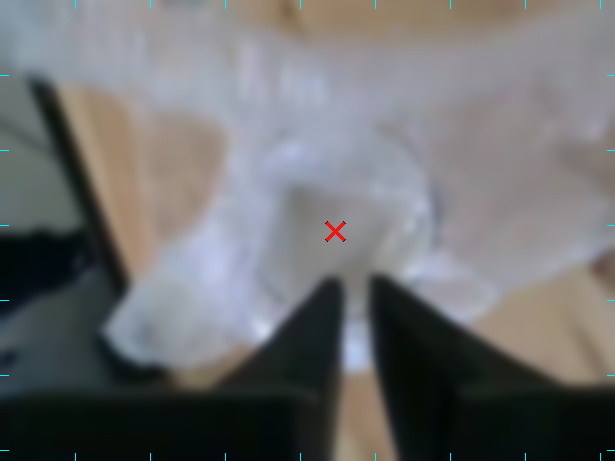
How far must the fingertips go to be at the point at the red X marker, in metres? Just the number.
0.159
